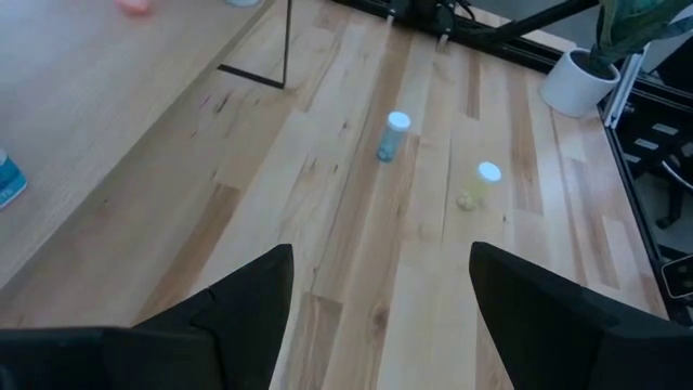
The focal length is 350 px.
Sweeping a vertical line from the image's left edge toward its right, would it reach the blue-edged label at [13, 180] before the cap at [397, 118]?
yes
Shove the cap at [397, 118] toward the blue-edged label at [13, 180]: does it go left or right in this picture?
left
